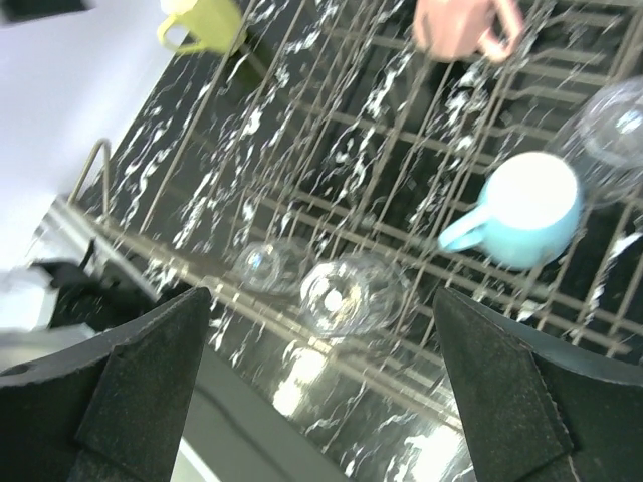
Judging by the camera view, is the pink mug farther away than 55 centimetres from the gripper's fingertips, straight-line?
No
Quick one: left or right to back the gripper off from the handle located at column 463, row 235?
left
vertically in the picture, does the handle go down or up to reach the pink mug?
up
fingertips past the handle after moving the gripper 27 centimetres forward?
Yes
